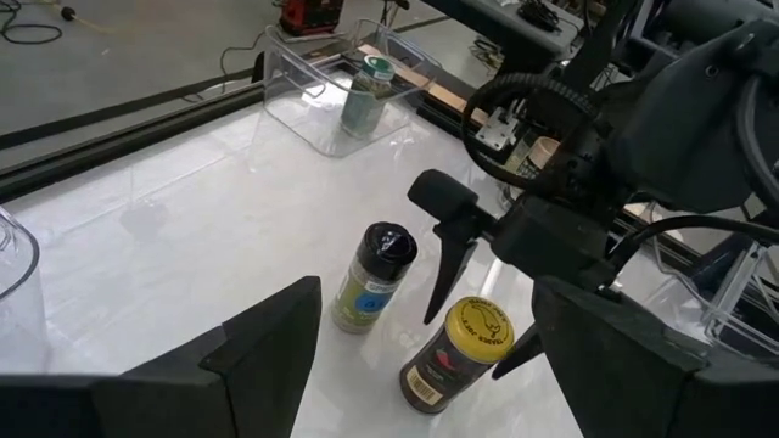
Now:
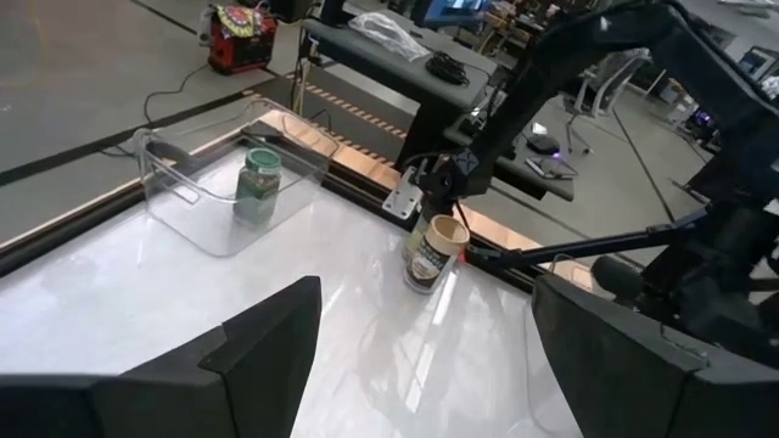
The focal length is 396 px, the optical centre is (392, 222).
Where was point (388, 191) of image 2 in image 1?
[480, 125]
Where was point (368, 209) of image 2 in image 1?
[460, 139]
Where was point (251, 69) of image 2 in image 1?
[319, 32]
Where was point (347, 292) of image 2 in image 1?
hidden
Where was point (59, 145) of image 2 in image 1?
[146, 90]
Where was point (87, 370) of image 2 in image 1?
[227, 227]
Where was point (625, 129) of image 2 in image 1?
hidden
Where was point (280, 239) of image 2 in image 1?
[382, 151]
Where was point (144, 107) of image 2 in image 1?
[220, 61]
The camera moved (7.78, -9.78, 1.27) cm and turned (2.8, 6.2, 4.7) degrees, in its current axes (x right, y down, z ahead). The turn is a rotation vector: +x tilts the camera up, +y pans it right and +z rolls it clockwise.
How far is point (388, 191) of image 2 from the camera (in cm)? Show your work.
Same point in image 1: (480, 125)
Lens distortion: small
With the camera's turn undone = (480, 125) rotated by (-2.8, -6.2, -4.7) degrees = (428, 142)
Shift in y = 142 - 191 = -49 px
Pixels from centre = 142 - 222 = -80 px
Depth = (focal length * move down - pixels from centre * move ahead) / shift = (396 * (-9.78) - (-80) * 1.27) / (-49) = (-3872.88 - (-101.6)) / (-49) = -3771.28 / (-49) = 77.0 cm
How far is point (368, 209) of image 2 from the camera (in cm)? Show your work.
Same point in image 1: (460, 139)
Lens distortion: small
With the camera's turn undone = (460, 139) rotated by (-2.8, -6.2, -4.7) degrees = (410, 156)
Shift in y = 156 - 209 = -53 px
Pixels from centre = 156 - 222 = -66 px
Depth = (focal length * move down - pixels from centre * move ahead) / shift = (396 * (-9.78) - (-66) * 1.27) / (-53) = (-3872.88 - (-83.82)) / (-53) = -3789.06 / (-53) = 71.5 cm
